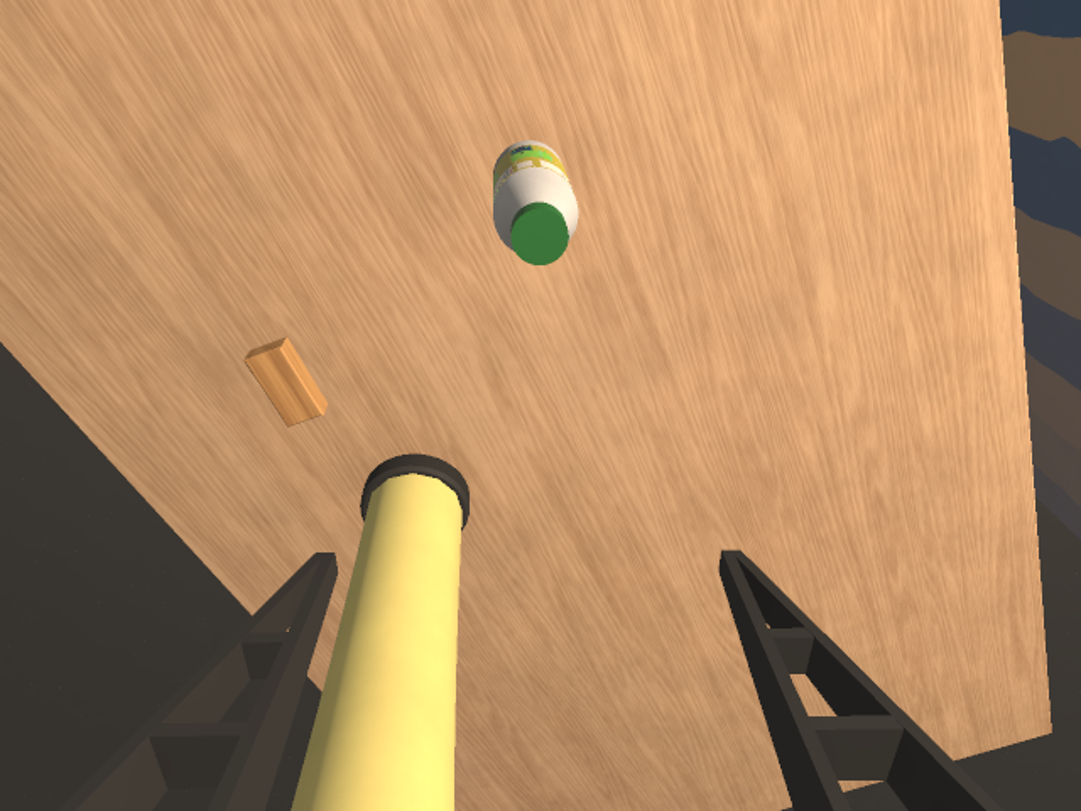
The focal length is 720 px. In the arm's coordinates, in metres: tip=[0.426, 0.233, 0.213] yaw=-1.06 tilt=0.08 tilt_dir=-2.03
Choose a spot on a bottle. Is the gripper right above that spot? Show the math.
Bottle: at (532, 201)
Spot straight below the gripper: (505, 194)
Gap right in the image ≈ 0.014 m
Gap up in the image ≈ 0.001 m
Image right, in the arm's axes = (cos(yaw), sin(yaw)) = (cos(-1.06), sin(-1.06)) = (0.489, -0.872)
Image up, in the arm's axes = (-sin(yaw), cos(yaw)) = (0.872, 0.489)
Move = gap right × image right + gap up × image up = 0.014 × (0.489, -0.872) + 0.001 × (0.872, 0.489) = (0.008, -0.012) m
Target = tip + move = (0.426, 0.233) + (0.008, -0.012) = (0.434, 0.221) m
Distance to move = √(0.008² + (-0.012)²) = 0.014 m
Lined up (within 0.02 m)? 0.014 < 0.02, so yes
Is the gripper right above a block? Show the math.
Block: at (286, 382)
Spot straight below the gripper: (505, 194)
Gap right in the image ≈ -0.163 m
Gap up in the image ≈ -0.154 m
Image right, in the arm's axes = (cos(yaw), sin(yaw)) = (cos(-1.06), sin(-1.06)) = (0.489, -0.872)
Image up, in the arm's axes = (-sin(yaw), cos(yaw)) = (0.872, 0.489)
Move = gap right × image right + gap up × image up = -0.163 × (0.489, -0.872) + (-0.154) × (0.872, 0.489) = (-0.214, 0.067) m
Target = tip + move = (0.426, 0.233) + (-0.214, 0.067) = (0.212, 0.300) m
Distance to move = √((-0.214)² + 0.067²) = 0.224 m
Lined up (within 0.02 m)? 0.224 ≥ 0.02, so no
